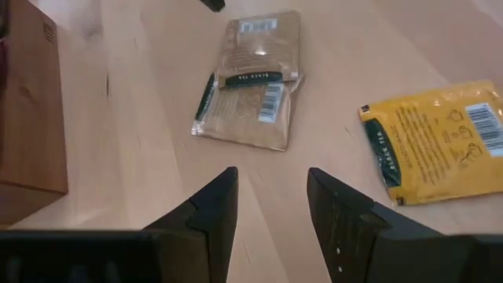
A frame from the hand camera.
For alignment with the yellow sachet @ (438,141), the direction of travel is right.
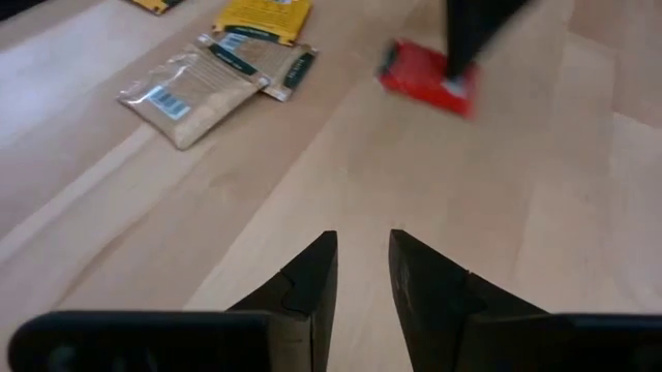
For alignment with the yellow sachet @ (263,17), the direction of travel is left.
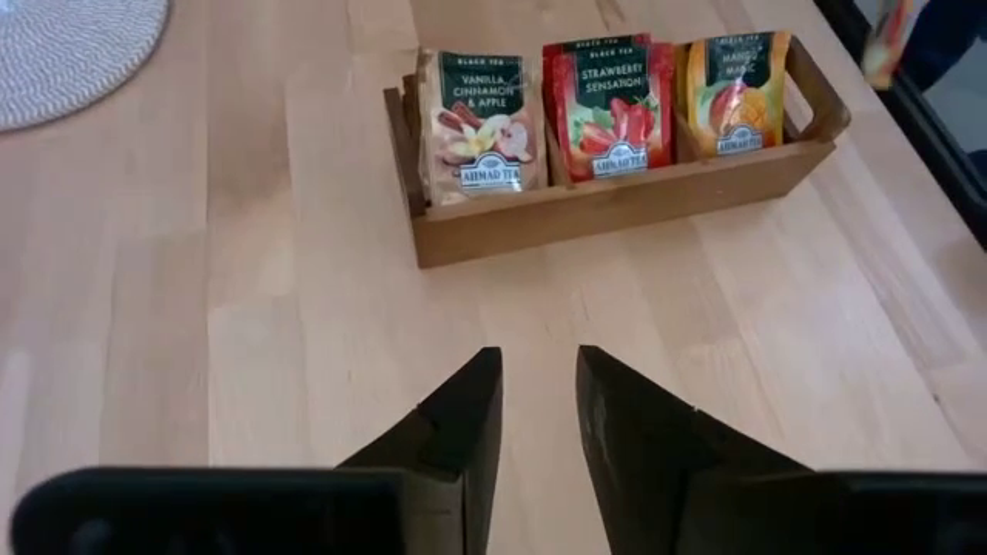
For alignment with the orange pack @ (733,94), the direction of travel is right.
